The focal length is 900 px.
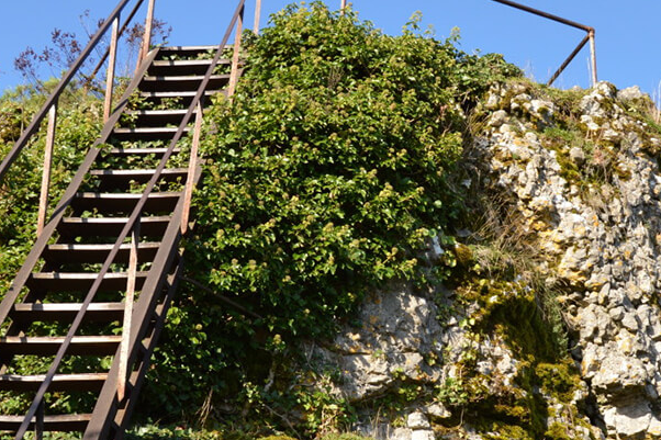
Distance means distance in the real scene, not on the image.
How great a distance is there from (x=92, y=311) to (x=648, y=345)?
5.94 metres

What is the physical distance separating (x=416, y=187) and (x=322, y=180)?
1.01 meters

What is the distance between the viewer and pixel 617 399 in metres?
9.00

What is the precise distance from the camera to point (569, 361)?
9.06 m

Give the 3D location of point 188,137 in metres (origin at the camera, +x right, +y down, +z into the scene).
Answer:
(-1.33, -0.77, 8.77)

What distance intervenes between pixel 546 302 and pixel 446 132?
223 centimetres

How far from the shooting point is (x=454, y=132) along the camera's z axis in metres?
10.2

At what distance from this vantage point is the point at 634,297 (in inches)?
375

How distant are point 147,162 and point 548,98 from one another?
523 centimetres

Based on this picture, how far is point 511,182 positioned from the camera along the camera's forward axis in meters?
9.96

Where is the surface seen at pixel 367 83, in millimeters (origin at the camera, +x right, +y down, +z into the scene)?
(408, -1449, 9821)

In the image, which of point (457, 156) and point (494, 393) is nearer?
point (494, 393)

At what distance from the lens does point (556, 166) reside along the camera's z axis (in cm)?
1006

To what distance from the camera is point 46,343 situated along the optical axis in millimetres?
5787

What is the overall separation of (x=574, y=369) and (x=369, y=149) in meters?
3.08

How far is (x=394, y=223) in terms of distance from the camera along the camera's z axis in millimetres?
8720

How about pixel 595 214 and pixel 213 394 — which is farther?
pixel 595 214

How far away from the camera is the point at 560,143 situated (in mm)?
10358

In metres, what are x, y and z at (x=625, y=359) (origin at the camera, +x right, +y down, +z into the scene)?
(3.05, 1.44, 9.05)

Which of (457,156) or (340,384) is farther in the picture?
(457,156)

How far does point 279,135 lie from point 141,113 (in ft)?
4.53
